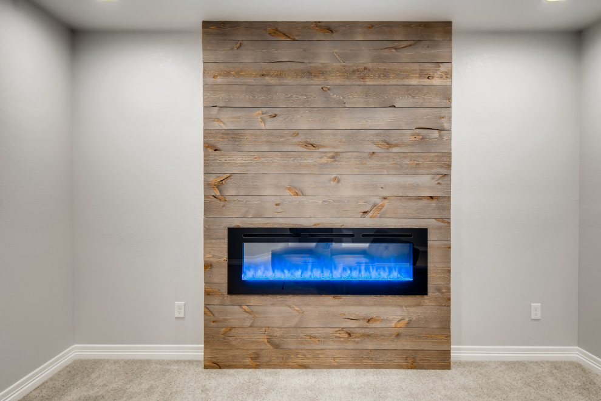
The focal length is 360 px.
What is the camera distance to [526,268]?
2699mm

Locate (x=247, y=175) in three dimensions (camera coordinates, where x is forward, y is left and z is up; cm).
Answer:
(255, 38, 18)

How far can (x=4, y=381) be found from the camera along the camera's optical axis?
82.1 inches

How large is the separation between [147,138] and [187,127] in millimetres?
319

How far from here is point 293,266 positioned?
8.36 ft

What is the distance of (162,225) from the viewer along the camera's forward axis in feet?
8.89

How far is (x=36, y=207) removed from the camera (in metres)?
2.32

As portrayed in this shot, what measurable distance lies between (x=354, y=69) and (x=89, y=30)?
2018 mm

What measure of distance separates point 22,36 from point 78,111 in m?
0.59

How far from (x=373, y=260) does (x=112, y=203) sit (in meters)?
2.00

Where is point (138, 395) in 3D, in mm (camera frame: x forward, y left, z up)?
(2203, 1001, -1204)

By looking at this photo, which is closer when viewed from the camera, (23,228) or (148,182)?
(23,228)

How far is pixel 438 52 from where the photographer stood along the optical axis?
2514mm

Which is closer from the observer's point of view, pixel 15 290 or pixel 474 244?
pixel 15 290

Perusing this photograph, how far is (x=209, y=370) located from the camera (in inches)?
99.2

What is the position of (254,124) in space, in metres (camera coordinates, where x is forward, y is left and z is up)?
(2.54, 0.33, 0.54)

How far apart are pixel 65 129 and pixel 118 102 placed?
426mm

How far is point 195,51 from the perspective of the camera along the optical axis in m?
2.71

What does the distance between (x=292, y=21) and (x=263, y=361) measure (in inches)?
95.1

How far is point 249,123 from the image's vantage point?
8.32 ft
